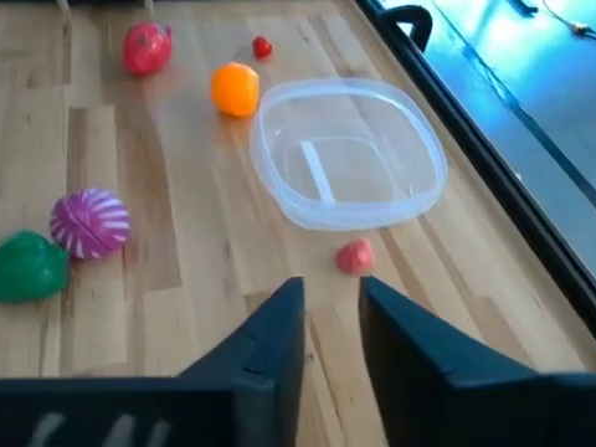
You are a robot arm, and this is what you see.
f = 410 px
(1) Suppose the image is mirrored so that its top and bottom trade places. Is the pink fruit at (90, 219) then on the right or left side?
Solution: left
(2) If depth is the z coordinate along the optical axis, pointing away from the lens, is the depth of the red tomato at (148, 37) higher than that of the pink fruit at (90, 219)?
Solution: yes
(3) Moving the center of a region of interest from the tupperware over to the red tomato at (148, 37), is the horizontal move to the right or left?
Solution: left
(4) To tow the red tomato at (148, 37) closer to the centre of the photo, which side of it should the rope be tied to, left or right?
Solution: right
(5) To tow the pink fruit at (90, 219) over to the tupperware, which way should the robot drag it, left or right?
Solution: right
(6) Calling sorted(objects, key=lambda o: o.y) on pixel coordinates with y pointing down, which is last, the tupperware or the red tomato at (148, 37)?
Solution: the tupperware
